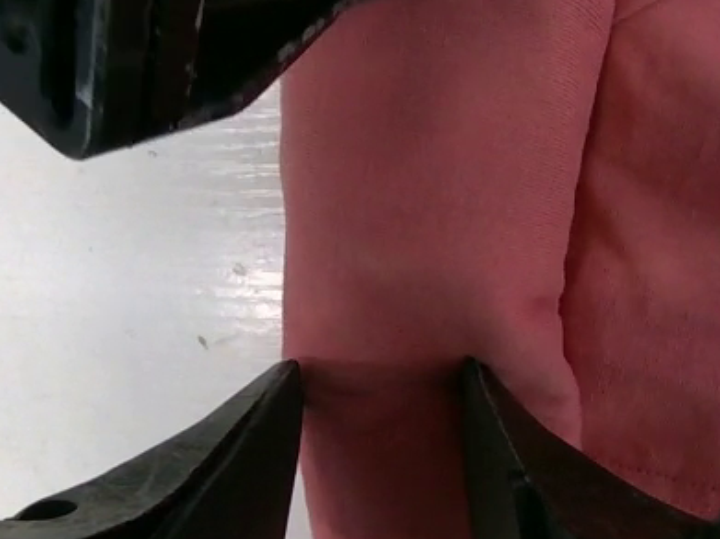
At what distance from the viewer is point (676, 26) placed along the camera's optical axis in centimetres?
13.8

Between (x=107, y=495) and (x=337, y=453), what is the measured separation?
73 millimetres

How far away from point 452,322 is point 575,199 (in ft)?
0.124

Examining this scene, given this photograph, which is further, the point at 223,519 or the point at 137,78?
the point at 223,519

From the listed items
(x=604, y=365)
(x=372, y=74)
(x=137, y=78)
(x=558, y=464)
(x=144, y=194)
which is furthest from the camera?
(x=144, y=194)

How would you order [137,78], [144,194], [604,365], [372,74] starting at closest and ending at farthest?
[137,78] < [372,74] < [604,365] < [144,194]

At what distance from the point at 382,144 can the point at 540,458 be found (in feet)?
0.224

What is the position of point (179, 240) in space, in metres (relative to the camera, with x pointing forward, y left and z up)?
(0.192, 0.047, 0.008)

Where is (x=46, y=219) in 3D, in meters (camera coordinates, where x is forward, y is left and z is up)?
(0.203, 0.085, 0.013)

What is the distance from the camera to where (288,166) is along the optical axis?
0.148 m

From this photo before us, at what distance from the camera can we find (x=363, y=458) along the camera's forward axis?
0.492 feet

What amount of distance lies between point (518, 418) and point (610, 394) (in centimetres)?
5.6

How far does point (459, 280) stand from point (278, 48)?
6.3 centimetres

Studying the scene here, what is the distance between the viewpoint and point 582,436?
0.527 ft

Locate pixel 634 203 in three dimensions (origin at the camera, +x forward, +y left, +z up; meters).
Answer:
(0.148, -0.057, 0.014)

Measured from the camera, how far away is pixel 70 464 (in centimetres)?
22.3

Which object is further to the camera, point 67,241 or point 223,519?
point 67,241

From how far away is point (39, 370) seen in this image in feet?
0.711

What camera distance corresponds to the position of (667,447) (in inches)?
6.14

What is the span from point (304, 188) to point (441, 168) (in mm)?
28

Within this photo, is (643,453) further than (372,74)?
Yes

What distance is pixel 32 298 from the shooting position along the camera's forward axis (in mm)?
211

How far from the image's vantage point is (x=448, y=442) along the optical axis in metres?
0.147
